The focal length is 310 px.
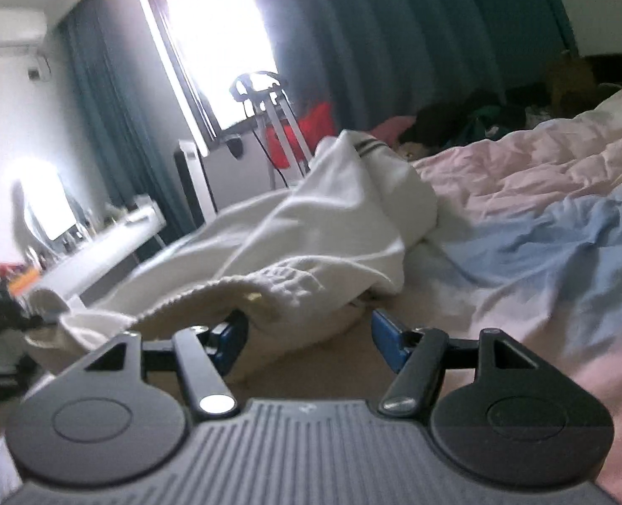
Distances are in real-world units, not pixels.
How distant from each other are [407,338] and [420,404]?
43 mm

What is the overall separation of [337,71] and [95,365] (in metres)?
1.54

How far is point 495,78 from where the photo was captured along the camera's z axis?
1145 mm

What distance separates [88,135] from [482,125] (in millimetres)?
2155

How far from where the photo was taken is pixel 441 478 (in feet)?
0.12

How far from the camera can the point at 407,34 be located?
1.16 metres

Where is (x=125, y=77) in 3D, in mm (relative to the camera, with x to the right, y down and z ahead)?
(-1206, -1128, 1528)

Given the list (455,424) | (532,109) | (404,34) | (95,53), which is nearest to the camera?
(455,424)

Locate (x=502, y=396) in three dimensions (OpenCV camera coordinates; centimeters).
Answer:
(4.1, 3.1, 5.3)

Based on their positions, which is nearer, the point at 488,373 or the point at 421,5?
the point at 488,373

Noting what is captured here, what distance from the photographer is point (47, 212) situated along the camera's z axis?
0.95 meters

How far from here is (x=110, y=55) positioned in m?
1.46

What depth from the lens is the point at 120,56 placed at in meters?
1.46

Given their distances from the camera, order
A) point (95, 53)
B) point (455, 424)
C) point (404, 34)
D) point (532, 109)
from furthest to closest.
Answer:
point (95, 53), point (404, 34), point (532, 109), point (455, 424)

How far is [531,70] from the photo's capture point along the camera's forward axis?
3.466 feet

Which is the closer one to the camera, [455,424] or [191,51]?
[455,424]

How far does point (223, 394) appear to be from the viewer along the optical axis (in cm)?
6.2

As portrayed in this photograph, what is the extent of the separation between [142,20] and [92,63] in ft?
1.61

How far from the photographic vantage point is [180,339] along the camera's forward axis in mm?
87

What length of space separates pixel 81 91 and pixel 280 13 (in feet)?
4.55

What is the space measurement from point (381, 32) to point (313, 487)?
160.0 centimetres

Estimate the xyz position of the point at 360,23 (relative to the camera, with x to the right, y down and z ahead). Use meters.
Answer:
(0.237, -1.080, 1.174)
